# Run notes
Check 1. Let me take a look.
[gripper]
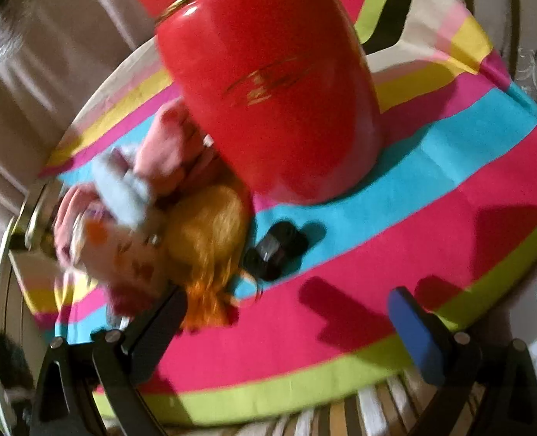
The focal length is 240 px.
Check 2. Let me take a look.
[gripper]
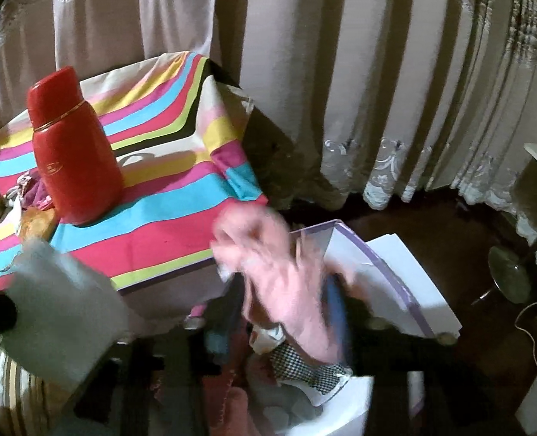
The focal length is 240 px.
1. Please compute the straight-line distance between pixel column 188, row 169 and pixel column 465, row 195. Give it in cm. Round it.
163 centimeters
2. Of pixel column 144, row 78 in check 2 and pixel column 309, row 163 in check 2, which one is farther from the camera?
pixel column 309, row 163 in check 2
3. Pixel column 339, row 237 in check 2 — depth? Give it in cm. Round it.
30 centimeters
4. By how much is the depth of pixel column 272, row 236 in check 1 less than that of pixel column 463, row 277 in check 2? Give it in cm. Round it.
81 centimeters
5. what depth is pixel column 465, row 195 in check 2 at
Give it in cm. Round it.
117 centimeters
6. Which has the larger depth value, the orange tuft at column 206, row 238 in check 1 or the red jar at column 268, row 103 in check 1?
the orange tuft
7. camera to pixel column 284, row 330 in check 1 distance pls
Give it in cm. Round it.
15 centimeters
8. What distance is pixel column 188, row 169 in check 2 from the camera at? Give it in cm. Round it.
38 centimeters
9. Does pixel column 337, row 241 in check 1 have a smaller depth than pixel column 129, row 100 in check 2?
yes
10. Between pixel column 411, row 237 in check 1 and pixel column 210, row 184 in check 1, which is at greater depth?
pixel column 210, row 184 in check 1
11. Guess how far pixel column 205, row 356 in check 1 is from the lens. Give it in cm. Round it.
17 centimeters
